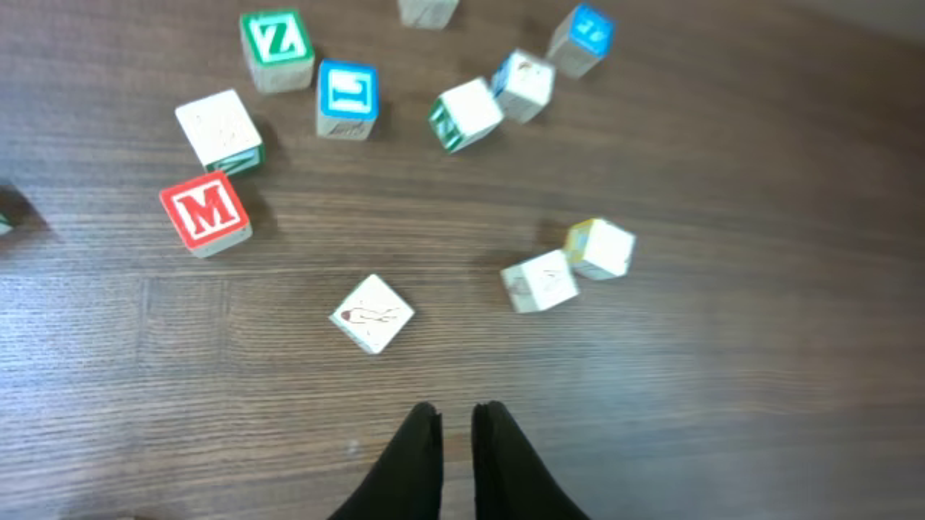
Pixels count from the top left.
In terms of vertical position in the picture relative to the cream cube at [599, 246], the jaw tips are further down.
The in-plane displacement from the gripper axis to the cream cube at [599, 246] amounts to 86 mm right and 49 mm down.
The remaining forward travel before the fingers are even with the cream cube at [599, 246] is 199 mm.
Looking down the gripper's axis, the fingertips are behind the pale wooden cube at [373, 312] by 133 mm.
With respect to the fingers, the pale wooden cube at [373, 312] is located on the left.
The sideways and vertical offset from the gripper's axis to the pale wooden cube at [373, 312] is 45 mm left and 57 mm down.
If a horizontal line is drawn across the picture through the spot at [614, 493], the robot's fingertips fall above it.
